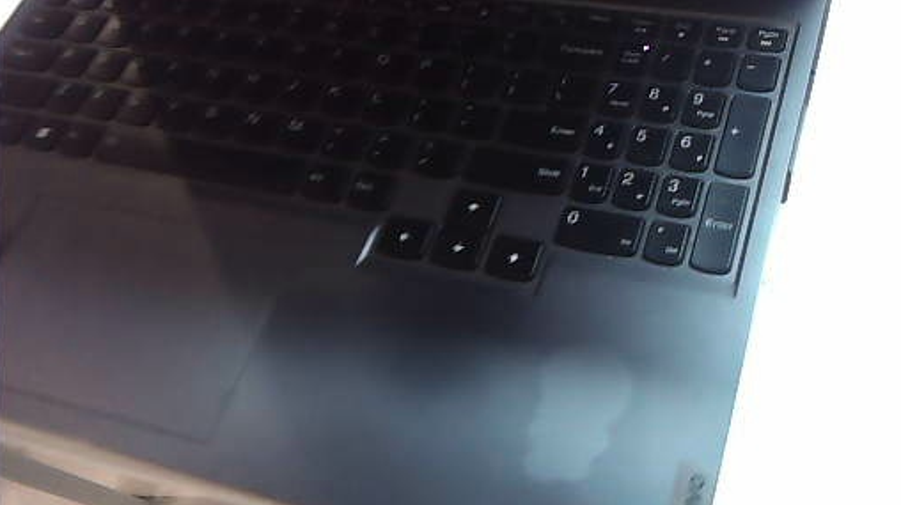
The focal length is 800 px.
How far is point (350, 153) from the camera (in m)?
0.308
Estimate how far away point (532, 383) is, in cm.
25.5
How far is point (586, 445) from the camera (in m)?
0.244
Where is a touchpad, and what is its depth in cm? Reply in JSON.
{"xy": [128, 310], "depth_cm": 29.2}
